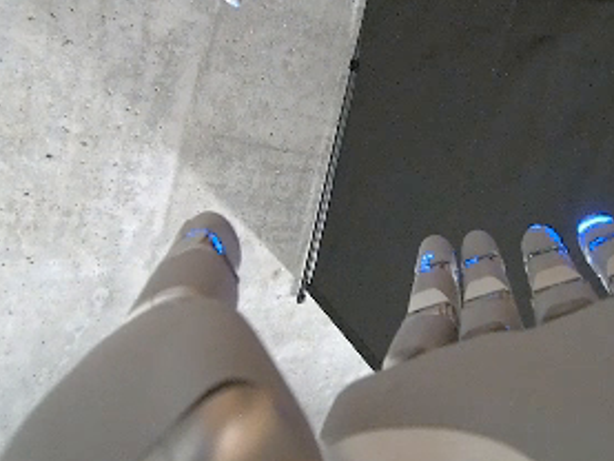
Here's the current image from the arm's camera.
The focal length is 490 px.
Prompt: The spot at pixel (333,94) closer than 34 inches to the lens?
[a] No
[b] Yes
Response: a

Prompt: Tell me the distance from the viewpoint to the spot at pixel (125,231).
[a] 66.8 inches
[b] 40.8 inches
[c] 109.1 inches
[d] 178.4 inches
Response: b

Prompt: How far into the scene is the spot at pixel (313,111), counting from the camera?
[a] 22.0 inches
[b] 10.8 inches
[c] 5.3 inches
[d] 44.7 inches
Response: d

Prompt: Does the spot at pixel (256,149) appear deeper in the image than the spot at pixel (413,12)?
[a] Yes
[b] No
Response: a

Prompt: how far away is the spot at pixel (324,49) from the camera in this shot
[a] 42.6 inches
[b] 24.9 inches
[c] 14.6 inches
Response: a

Prompt: How far from the camera would you say the spot at pixel (380,154) is?
[a] 26.1 inches
[b] 41.4 inches
Response: b

